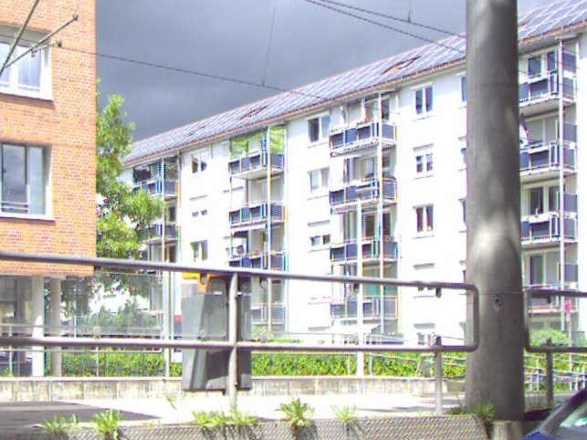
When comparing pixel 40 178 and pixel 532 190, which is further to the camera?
pixel 532 190

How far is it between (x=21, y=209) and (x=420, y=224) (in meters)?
27.0

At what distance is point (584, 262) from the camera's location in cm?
3976

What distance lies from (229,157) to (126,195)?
15837mm

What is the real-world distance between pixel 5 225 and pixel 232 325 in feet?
56.3

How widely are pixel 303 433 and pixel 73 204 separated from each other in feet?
59.6

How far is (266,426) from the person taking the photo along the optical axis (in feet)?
17.3

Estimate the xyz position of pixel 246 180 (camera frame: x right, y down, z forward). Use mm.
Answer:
(-2922, -2263, 54548)

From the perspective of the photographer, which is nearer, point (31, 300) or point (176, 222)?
point (31, 300)

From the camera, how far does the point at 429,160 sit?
45.4 metres

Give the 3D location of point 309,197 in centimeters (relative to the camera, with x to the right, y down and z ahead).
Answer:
(71, -112, 5073)

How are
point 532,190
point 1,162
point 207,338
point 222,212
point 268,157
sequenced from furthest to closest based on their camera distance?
1. point 222,212
2. point 268,157
3. point 532,190
4. point 1,162
5. point 207,338

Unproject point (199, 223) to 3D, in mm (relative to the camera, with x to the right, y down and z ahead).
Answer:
(-5984, 135, 57302)

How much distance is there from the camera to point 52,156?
2232cm

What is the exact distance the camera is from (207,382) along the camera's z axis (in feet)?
17.3

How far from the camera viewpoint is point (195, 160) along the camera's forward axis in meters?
58.3

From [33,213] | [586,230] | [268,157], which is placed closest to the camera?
[33,213]

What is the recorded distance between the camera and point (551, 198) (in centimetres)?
3914

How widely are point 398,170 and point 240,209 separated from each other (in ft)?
32.0

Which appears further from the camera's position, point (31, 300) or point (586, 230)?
point (586, 230)

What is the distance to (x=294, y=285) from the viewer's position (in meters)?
51.1

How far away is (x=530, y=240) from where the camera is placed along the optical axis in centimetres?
4145

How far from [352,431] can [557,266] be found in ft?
113
